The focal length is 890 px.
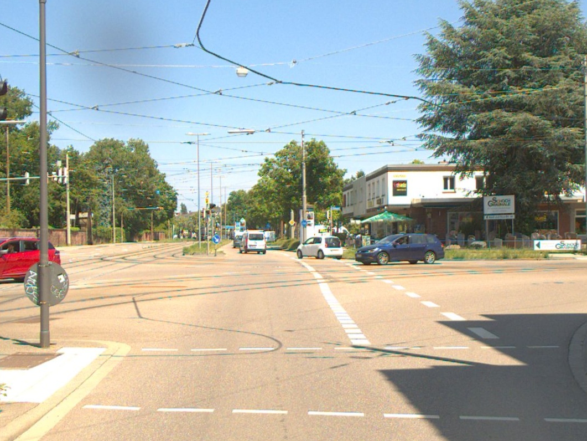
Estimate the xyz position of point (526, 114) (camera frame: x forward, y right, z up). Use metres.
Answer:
(57.93, 14.99, 6.49)

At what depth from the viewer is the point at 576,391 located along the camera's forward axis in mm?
8963

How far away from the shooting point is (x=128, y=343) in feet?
41.7

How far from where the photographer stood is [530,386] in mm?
9230

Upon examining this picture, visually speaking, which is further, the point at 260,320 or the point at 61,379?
the point at 260,320

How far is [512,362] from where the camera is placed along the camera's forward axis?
10.9m

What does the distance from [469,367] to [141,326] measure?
21.3 ft

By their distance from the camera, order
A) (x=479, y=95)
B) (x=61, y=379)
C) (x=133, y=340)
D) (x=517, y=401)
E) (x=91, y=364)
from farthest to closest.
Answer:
(x=479, y=95) → (x=133, y=340) → (x=91, y=364) → (x=61, y=379) → (x=517, y=401)

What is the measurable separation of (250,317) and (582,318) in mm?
5988

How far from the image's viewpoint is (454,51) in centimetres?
6611

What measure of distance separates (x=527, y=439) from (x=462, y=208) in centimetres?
6238

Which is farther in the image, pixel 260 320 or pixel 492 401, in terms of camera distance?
pixel 260 320

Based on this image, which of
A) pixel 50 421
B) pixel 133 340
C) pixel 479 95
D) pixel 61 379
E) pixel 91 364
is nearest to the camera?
pixel 50 421

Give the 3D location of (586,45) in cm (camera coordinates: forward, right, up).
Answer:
(6375, 2068, 1177)

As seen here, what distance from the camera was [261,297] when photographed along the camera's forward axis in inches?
860

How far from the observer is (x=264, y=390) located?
9.01 meters

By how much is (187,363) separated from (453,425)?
14.5ft

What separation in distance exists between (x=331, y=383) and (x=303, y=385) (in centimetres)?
31

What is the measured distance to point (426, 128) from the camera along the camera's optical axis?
67286 mm

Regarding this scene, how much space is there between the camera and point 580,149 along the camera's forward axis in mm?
65537

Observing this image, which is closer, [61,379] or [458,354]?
[61,379]

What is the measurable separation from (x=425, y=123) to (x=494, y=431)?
2482 inches

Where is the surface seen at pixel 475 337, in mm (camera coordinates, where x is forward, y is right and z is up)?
(13228, 2688, -1652)
